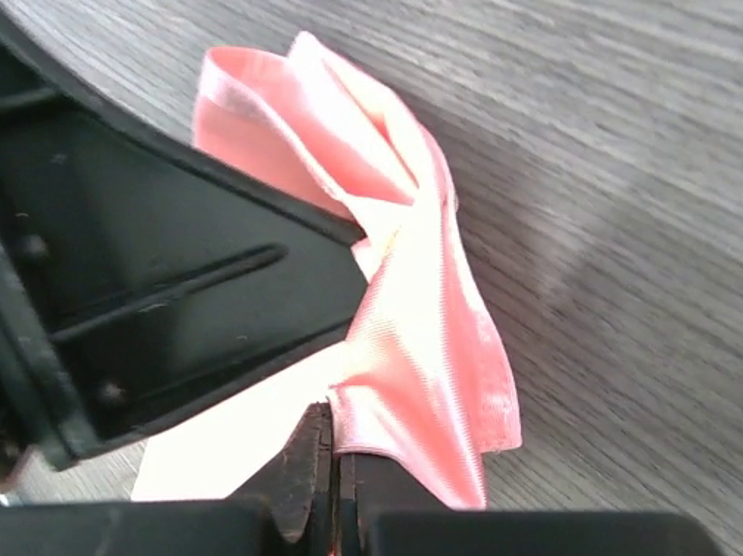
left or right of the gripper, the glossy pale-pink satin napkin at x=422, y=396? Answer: right
